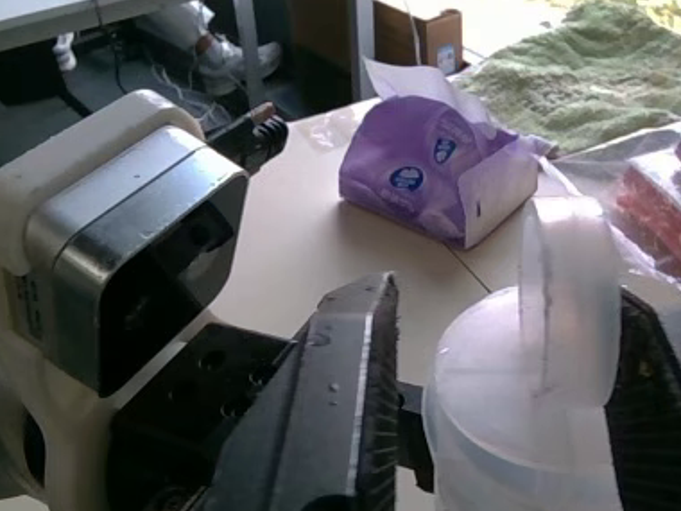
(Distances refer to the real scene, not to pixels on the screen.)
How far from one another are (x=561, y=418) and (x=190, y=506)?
89 mm

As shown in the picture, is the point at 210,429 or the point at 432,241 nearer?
the point at 210,429

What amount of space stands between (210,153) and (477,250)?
0.361m

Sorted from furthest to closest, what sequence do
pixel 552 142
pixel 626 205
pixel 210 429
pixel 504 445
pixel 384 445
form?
1. pixel 552 142
2. pixel 626 205
3. pixel 210 429
4. pixel 504 445
5. pixel 384 445

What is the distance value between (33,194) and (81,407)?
0.052 metres

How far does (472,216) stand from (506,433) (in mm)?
374

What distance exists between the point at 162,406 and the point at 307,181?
0.421 metres

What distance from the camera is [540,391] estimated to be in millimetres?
93

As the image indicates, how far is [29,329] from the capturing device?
14.1cm

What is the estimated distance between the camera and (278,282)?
48.0 centimetres

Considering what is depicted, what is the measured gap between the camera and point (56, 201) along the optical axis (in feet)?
0.410

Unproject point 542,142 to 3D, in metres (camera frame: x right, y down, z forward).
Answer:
(0.159, -0.089, 0.553)

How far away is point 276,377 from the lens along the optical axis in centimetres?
7.3

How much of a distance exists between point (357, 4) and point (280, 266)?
100.6 cm

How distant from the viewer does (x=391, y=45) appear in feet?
4.802

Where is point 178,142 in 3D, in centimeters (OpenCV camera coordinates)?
(-3.0, -2.1, 13.9)

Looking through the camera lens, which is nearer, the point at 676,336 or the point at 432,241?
the point at 676,336

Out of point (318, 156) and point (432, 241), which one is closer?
point (432, 241)

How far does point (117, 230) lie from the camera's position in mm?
123

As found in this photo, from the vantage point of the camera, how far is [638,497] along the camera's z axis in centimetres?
7.4

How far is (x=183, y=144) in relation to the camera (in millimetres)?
139

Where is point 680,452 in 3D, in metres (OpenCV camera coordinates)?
(0.032, 0.019, 0.064)

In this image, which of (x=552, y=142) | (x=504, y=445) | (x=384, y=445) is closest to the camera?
(x=384, y=445)
